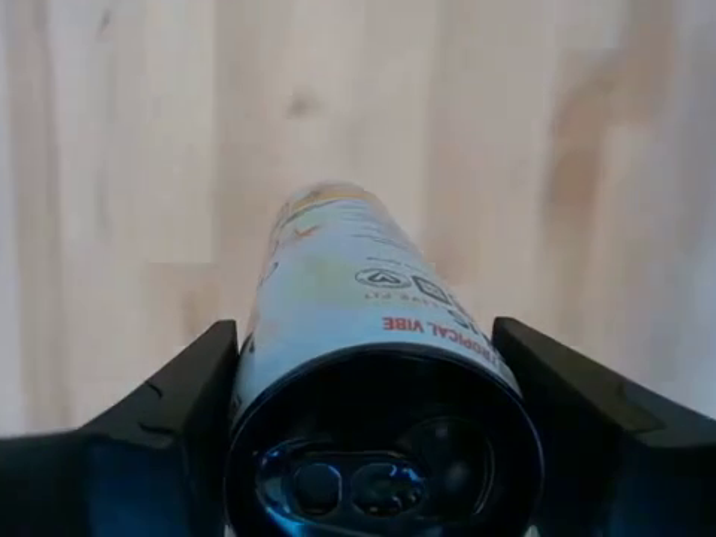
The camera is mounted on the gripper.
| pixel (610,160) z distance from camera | 37.2 cm |
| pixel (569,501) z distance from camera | 8.2 cm |
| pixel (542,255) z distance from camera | 36.9 cm |
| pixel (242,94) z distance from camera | 29.8 cm |
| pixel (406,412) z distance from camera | 7.8 cm |
